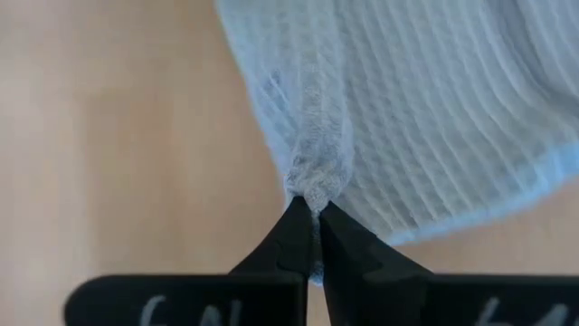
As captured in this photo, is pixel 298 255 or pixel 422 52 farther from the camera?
pixel 422 52

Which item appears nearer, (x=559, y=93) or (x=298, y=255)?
(x=298, y=255)

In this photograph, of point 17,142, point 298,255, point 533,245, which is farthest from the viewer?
point 17,142

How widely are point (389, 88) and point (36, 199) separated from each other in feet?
0.60

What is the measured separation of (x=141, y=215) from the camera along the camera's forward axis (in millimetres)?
141

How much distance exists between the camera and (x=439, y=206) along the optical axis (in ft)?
0.42

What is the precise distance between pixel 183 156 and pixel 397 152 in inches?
3.91

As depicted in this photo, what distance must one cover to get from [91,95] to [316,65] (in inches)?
4.46

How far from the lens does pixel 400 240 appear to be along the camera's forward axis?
0.13 metres

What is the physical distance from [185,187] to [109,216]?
41mm

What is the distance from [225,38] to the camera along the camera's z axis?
0.14 m

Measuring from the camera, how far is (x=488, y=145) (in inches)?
5.19

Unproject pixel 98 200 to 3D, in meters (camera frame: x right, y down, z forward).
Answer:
(-0.093, 0.019, 0.144)

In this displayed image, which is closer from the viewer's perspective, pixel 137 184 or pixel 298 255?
pixel 298 255

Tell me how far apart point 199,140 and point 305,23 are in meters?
0.07

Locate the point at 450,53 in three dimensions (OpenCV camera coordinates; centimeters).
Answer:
(7.6, -5.1, 13.8)

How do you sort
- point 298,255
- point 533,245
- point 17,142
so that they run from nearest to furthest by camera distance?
point 298,255
point 533,245
point 17,142

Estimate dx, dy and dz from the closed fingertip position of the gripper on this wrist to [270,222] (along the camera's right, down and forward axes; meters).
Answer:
(-0.018, 0.009, 0.025)

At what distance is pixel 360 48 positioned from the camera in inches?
5.43

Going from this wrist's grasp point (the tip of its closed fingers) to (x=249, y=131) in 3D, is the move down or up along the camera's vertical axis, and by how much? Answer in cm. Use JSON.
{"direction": "up", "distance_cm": 3.3}

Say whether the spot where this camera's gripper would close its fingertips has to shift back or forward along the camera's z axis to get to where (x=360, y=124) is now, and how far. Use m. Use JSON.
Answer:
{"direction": "forward", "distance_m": 0.024}

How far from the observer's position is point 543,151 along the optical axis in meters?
0.13

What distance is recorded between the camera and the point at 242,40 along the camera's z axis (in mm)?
139

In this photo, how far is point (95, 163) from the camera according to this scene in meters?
0.14

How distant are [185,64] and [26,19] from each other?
0.09 meters

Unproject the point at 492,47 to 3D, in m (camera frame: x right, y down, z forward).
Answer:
(0.096, -0.054, 0.136)

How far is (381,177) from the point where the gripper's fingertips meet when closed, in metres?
0.04
